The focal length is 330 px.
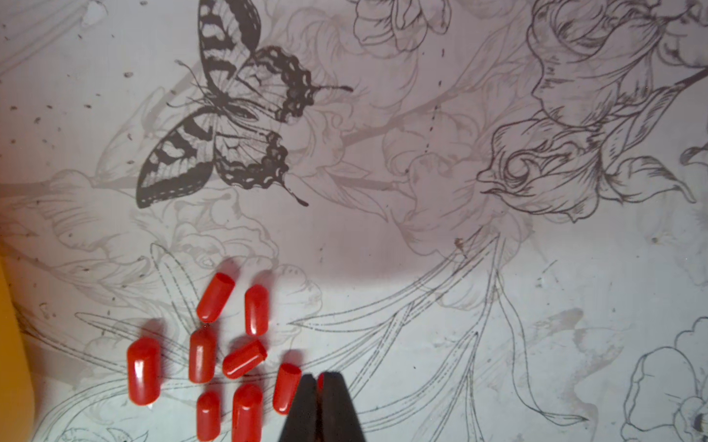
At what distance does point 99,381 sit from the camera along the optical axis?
0.425 feet

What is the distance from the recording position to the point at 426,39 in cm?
12.8

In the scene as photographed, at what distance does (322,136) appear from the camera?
128mm

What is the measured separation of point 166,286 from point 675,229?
217 millimetres

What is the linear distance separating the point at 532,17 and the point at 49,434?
25.5 cm

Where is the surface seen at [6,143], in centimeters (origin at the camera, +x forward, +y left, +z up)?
(11.0, 13.3, 2.8)

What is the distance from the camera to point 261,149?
125 mm

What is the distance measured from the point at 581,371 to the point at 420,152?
0.389ft

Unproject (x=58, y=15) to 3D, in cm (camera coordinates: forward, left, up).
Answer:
(10.7, 10.9, 7.1)

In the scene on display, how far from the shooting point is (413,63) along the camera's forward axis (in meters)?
0.129

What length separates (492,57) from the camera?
13.3 centimetres

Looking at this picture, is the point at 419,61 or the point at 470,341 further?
the point at 470,341

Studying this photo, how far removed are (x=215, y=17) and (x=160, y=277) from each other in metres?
0.097

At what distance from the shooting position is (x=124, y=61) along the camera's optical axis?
4.43 inches

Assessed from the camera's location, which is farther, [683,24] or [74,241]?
[683,24]

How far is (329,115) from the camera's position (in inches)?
5.00

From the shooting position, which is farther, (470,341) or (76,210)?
(470,341)

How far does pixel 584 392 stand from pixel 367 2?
0.602 ft

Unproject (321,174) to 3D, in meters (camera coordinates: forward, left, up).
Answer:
(0.130, 0.014, 0.018)

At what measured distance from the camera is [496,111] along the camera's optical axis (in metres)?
0.137

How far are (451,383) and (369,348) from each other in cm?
4.0
